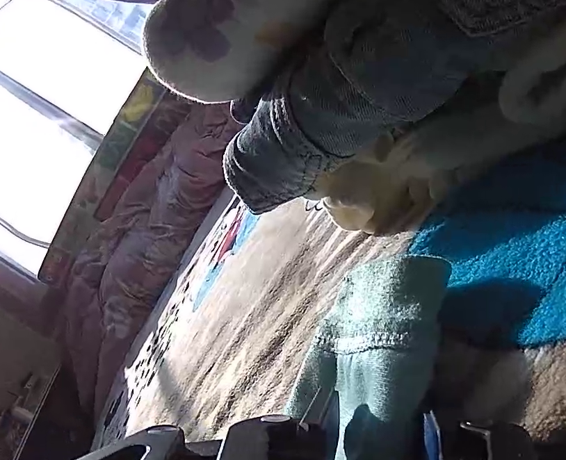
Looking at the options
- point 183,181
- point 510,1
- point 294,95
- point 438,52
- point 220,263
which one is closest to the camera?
point 510,1

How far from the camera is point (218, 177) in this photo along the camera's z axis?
1.321 meters

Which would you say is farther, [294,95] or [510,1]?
[294,95]

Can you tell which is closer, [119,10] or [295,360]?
[295,360]

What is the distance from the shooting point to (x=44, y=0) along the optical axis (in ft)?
5.207

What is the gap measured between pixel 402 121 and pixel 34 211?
74.72 inches

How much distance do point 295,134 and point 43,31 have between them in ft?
5.977

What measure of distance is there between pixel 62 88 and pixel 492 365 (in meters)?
1.873

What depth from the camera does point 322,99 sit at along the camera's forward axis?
0.549 ft

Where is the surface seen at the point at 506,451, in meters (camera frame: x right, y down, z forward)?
(0.036, 0.037, 0.074)

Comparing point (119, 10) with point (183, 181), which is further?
point (119, 10)

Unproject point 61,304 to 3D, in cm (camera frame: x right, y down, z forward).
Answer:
(-87.3, 26.5, 187.9)

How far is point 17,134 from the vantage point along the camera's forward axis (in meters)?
1.732

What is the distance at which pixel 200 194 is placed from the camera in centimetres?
134.7

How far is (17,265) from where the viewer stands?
1.923 m

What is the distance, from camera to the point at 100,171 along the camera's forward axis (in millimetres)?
1699

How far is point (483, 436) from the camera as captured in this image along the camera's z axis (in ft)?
0.273

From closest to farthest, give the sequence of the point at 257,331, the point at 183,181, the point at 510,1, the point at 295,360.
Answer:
the point at 510,1, the point at 295,360, the point at 257,331, the point at 183,181

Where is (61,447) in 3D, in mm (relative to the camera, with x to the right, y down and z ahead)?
(-1059, 953, 2081)

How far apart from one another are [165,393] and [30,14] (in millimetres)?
1689

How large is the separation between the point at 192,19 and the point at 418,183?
0.358 ft

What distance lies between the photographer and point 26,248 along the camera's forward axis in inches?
73.35

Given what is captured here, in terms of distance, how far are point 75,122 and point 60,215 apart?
0.339 m
